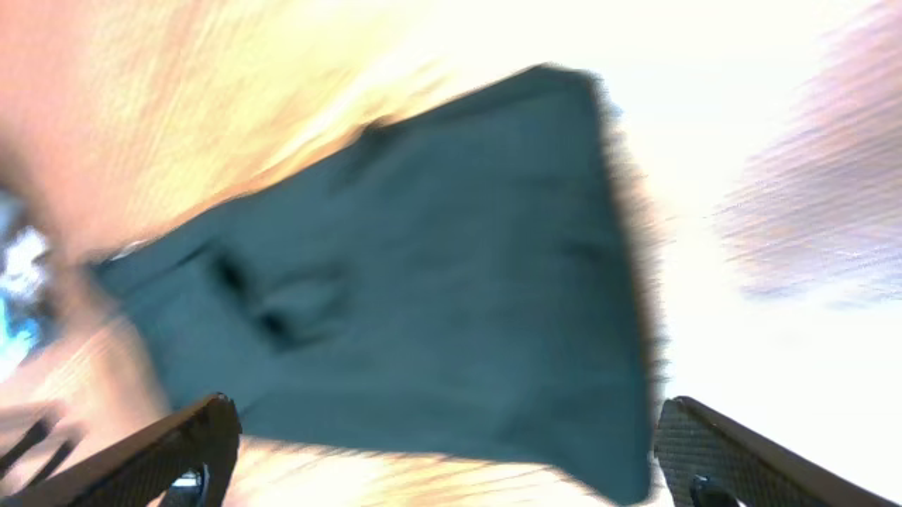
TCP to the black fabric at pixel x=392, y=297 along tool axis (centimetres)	14.6
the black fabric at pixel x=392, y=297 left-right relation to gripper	left
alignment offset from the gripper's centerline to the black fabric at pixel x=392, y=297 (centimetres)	left 3.1; down 5.7
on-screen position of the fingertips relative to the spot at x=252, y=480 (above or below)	above
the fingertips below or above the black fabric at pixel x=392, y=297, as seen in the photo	below
